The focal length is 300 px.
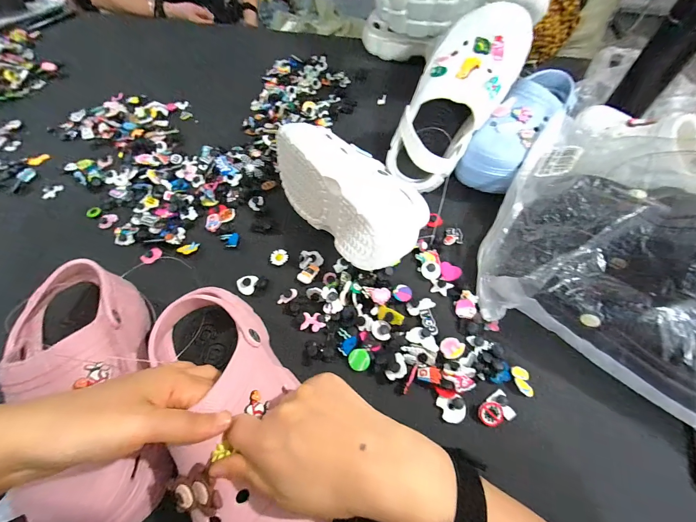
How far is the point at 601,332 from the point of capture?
0.29m

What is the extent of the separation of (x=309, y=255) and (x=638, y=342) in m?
0.36

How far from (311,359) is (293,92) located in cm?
56.1

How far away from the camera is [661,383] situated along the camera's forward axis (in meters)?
0.28

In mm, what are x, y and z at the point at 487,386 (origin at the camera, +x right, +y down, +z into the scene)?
(151, 136, 320)

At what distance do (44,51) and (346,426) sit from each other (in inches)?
46.36

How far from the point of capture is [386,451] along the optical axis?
0.611ft

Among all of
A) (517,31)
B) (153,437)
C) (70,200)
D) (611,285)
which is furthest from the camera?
(70,200)

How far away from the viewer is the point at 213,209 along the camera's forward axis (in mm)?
465

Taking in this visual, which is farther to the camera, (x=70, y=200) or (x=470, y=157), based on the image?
(x=70, y=200)

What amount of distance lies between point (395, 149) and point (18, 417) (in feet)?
1.45

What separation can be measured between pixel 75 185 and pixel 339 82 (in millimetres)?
540

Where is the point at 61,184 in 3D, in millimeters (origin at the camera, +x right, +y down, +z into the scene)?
(-497, -132, 511)

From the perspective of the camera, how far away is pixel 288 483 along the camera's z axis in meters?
0.18

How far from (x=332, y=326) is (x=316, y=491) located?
0.629 ft

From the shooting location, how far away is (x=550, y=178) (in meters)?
0.36

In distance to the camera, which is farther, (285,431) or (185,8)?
(185,8)

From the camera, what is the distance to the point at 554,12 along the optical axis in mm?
601

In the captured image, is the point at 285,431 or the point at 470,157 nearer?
the point at 285,431

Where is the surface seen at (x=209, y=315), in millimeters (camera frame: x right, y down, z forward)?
(-146, 57, 311)

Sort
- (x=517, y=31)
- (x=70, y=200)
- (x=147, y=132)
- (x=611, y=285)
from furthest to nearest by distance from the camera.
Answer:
(x=147, y=132)
(x=70, y=200)
(x=517, y=31)
(x=611, y=285)

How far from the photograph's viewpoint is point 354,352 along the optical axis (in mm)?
337

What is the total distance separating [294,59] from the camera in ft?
2.34
